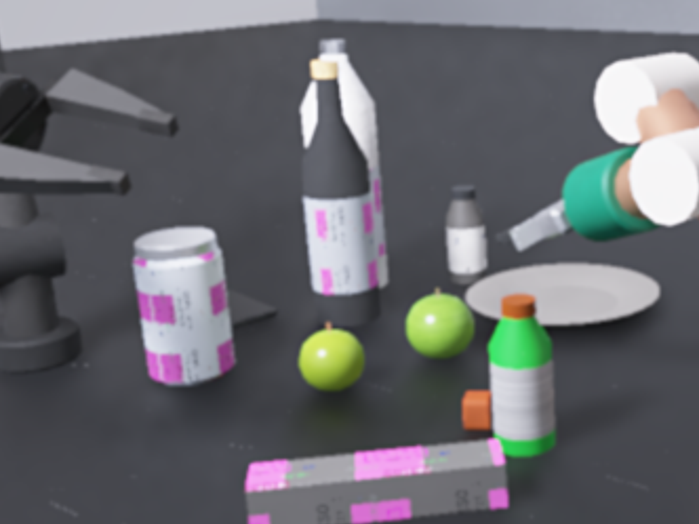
The distance from the camera to the plate at <567, 293> is one hundred thirty-six centimetres.
As far as I can tell, the box at <375, 487> is eighty-seven centimetres from the camera.
The distance from the camera to pixel <689, 384> is one hundred seven centimetres.
In camera coordinates, the bottle at <466, 236> has a depth of one hundred forty-three centimetres.
The jar at <184, 306> appears at a camera distance of one hundred seventeen centimetres.
In terms of distance to the camera, between pixel <531, 434> and pixel <186, 297> the larger belongs to pixel <186, 297>.
distance from the bottle at <466, 236> to the box at <375, 487> is roughly sixty-one centimetres
Of the two, pixel <281, 325> and pixel <451, 487>, the farther is pixel <281, 325>.
